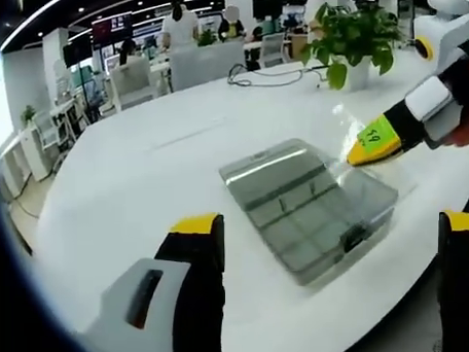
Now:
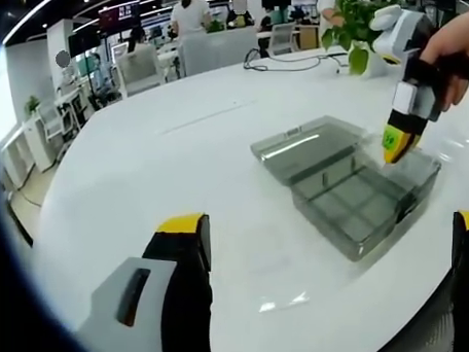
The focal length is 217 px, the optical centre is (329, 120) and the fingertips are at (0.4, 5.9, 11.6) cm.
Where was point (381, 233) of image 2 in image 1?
[329, 260]
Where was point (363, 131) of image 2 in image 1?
[327, 154]
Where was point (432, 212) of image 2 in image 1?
[388, 240]
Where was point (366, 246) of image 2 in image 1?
[311, 273]
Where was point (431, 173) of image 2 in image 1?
[390, 199]
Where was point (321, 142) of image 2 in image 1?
[285, 166]
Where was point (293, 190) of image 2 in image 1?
[249, 217]
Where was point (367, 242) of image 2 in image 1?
[311, 270]
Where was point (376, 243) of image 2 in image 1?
[325, 269]
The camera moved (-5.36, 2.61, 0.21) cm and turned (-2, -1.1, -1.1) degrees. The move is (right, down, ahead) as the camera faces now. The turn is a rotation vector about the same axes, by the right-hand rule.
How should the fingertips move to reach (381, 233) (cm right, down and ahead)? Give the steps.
In image 1: (329, 260)
Lens distortion: too large to triangulate
Estimated depth ~ 18.7 cm
Right of the camera ~ 5.0 cm
Down from the camera ~ 10.9 cm
From the fingertips = (right, down, depth) - fingertips = (5.0, 10.9, 18.7) - (0.4, 5.9, 11.6) = (4.6, 5.0, 7.1) cm
Would the fingertips close on that exact spot? no
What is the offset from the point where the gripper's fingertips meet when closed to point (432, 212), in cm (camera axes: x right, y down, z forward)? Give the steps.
In image 1: (388, 240)
Lens distortion: too large to triangulate
Estimated depth ~ 23.5 cm
Right of the camera ~ 13.1 cm
Down from the camera ~ 11.6 cm
From the fingertips = (right, down, depth) - fingertips = (13.1, 11.6, 23.5) - (0.4, 5.9, 11.6) = (12.7, 5.7, 11.9) cm
Would the fingertips close on that exact spot? no
